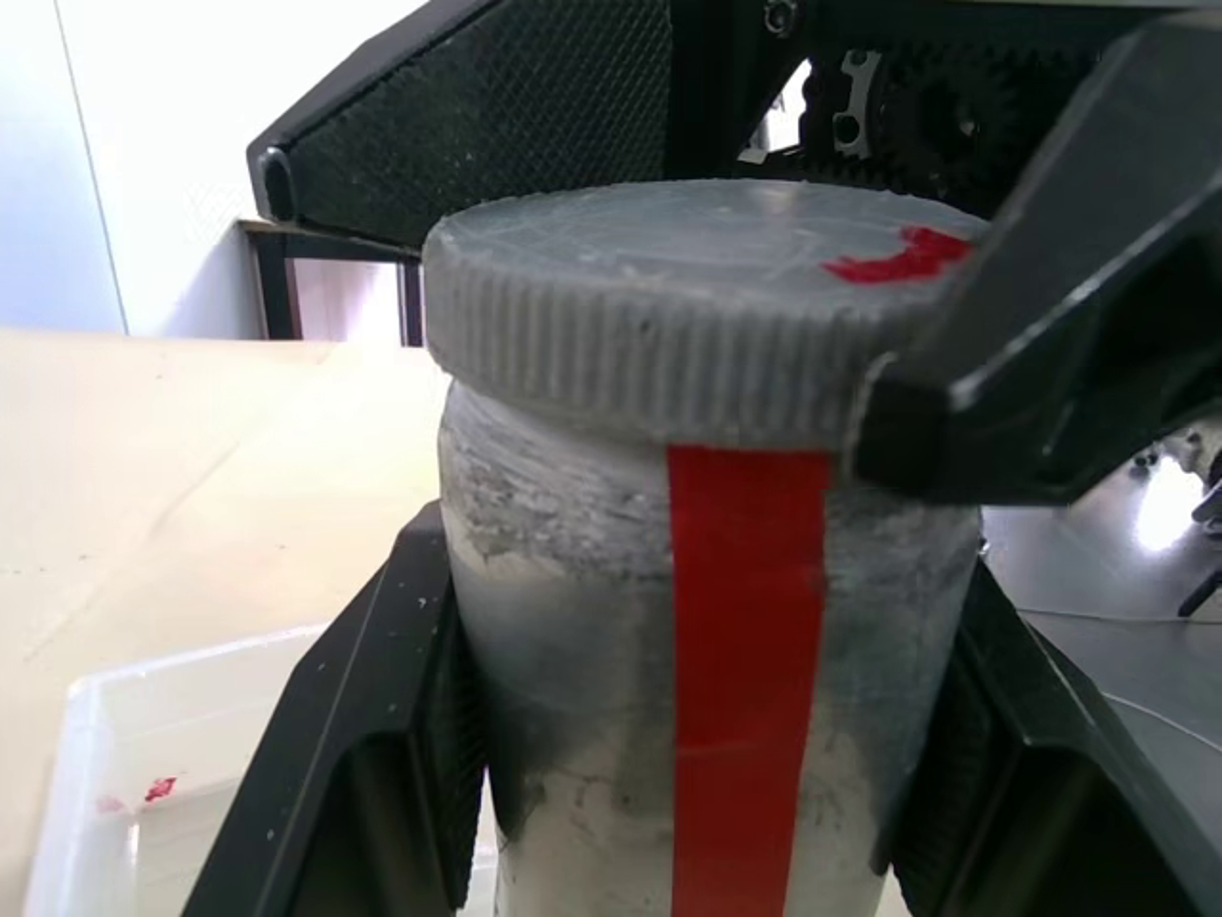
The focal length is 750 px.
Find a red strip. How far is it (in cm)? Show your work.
Location: (745, 507)
Edge pixels: (676, 682), (814, 682)
Apparent size = 814 − 676 = 138 px
Physical size ≈ 1.0 cm
Distance = focal length × physical size / apparent size = 750 × 1.0 / 138 = 5.4 cm
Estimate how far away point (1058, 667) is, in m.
0.063
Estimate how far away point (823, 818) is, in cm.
6.3
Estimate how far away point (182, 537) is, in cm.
36.4
